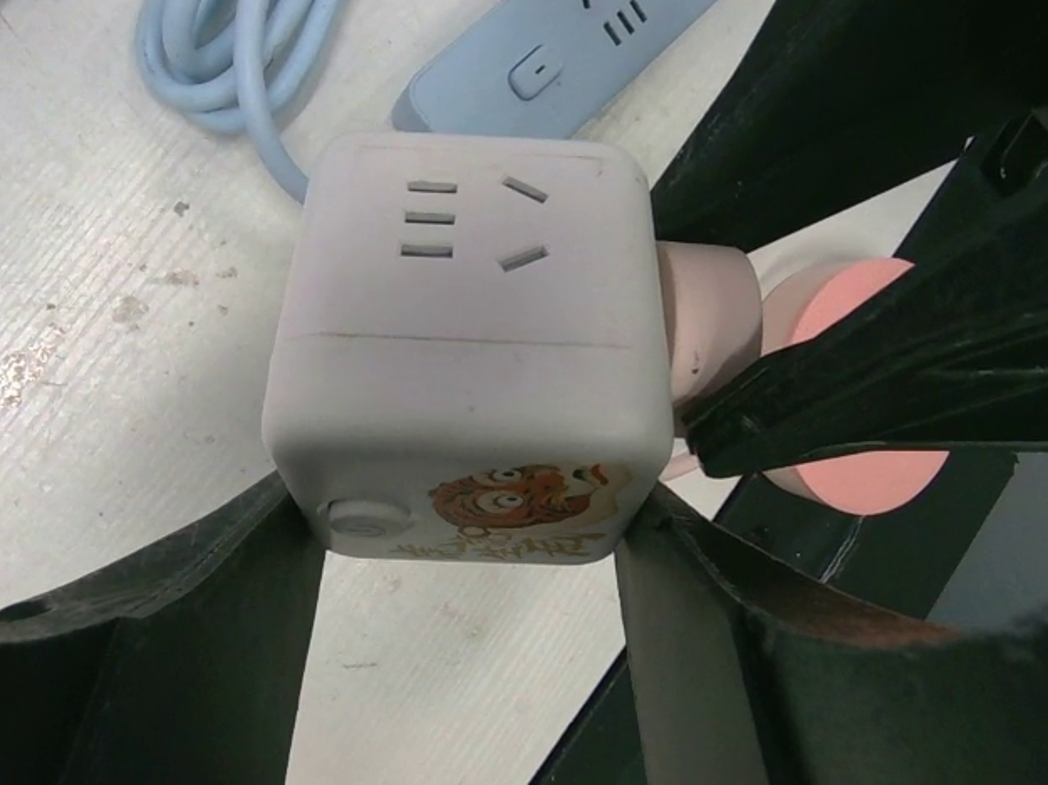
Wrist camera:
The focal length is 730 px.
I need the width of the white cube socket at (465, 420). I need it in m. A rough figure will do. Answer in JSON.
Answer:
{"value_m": 0.05}
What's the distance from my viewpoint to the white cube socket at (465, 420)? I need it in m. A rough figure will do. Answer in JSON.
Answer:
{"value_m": 0.09}
